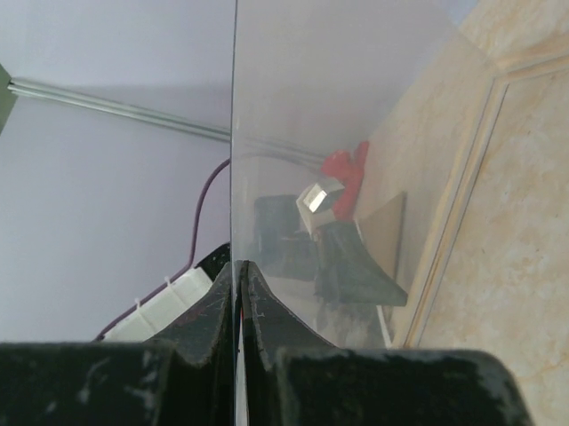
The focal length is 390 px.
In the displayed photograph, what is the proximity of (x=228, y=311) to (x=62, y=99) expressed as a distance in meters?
1.099

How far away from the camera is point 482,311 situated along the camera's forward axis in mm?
353

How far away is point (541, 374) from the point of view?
0.275 meters

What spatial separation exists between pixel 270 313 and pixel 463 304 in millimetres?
343

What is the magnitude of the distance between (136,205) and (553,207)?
87.6cm

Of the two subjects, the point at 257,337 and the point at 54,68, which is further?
the point at 54,68

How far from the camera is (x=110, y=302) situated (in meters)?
0.885

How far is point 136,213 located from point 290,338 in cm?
95.4

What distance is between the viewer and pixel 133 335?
51.8 cm

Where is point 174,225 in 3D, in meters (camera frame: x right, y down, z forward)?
(-0.281, 0.033, 0.963)

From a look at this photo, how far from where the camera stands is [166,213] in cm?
96.7

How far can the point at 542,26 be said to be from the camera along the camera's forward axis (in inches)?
14.67

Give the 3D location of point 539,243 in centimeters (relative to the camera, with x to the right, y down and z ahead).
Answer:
(19.4, 2.4, 30.9)

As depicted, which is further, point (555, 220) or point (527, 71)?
point (527, 71)

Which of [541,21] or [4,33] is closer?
[541,21]

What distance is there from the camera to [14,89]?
958mm

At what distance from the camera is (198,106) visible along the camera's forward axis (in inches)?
37.72

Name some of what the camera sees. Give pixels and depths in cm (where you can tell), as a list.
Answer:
- clear pane (319, 89)
- frame rail (447, 222): 43.7 cm
